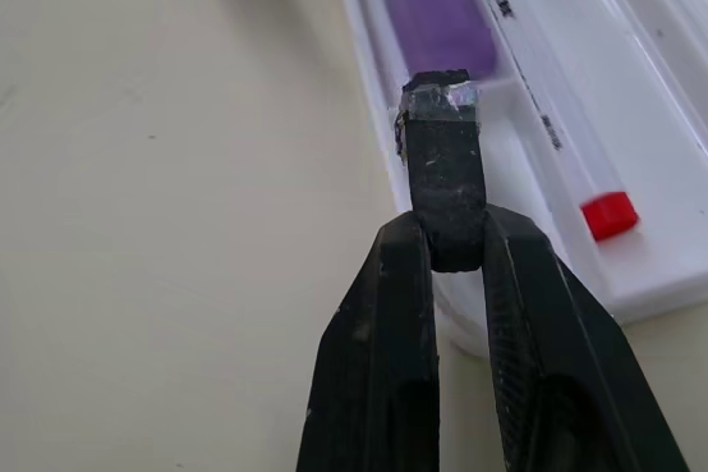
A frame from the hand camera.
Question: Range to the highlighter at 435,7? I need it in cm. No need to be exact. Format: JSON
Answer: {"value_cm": 15}

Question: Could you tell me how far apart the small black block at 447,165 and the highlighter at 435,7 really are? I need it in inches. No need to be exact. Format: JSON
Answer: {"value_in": 3}

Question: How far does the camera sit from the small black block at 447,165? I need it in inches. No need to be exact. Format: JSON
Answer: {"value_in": 4}

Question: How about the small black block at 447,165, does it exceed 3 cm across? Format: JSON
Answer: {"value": false}

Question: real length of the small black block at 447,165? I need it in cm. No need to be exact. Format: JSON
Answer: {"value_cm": 4}

